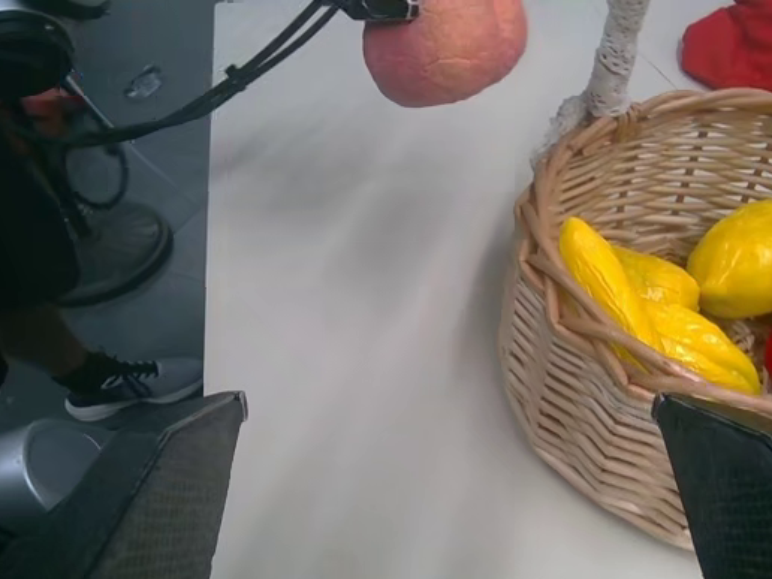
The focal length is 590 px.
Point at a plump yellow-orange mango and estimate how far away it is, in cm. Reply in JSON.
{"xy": [440, 59], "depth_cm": 25.3}
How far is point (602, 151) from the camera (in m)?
0.280
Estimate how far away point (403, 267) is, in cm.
36.6
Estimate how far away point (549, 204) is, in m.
0.251
